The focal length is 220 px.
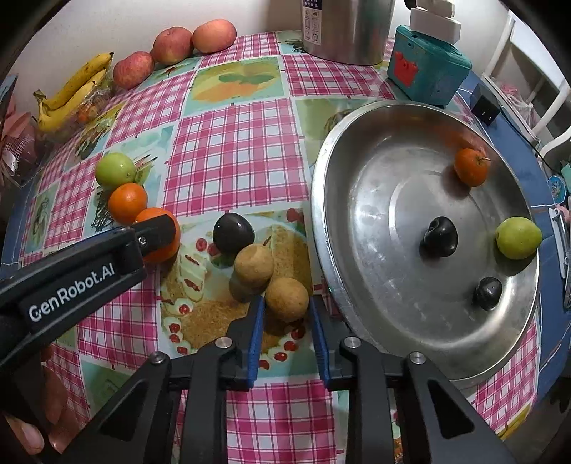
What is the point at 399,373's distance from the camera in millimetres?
63

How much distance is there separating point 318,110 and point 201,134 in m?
0.116

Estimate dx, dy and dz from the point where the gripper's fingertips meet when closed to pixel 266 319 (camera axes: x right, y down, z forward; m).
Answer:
(-0.013, 0.011, 0.007)

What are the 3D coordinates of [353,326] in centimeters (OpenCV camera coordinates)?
(3.5, 4.1, 10.1)

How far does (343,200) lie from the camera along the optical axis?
146 mm

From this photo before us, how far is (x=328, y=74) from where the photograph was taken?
20.0cm

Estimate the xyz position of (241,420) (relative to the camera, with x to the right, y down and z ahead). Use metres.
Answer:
(-0.030, 0.122, 0.115)

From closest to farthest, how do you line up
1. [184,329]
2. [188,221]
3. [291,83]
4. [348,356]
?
[348,356] → [184,329] → [188,221] → [291,83]

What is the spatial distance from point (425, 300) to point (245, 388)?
0.134 metres

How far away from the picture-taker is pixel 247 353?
0.075m

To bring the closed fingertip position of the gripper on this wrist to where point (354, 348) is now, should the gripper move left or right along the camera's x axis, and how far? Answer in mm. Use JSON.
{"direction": "right", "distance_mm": 25}

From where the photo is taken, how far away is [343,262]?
12.6cm

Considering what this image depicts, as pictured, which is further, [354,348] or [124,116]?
[124,116]

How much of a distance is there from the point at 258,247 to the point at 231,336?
0.195 ft

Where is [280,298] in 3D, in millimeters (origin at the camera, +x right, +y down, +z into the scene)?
(-2, 29, 119)

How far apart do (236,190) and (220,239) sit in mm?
48

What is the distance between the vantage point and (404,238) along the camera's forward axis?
145mm

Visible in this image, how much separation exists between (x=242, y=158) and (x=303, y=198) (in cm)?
6.4

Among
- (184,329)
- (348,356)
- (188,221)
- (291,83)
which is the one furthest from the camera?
(291,83)

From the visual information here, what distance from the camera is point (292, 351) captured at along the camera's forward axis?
0.130m

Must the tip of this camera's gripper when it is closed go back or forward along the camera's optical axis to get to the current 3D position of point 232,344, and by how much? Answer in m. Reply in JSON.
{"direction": "back", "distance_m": 0.053}

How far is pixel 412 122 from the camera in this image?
15.2cm

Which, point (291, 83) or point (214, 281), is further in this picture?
point (291, 83)

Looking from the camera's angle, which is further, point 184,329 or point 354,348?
point 184,329

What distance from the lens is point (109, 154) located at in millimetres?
149

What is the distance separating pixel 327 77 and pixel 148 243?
24.9 cm

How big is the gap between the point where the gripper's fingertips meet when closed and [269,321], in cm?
1.8
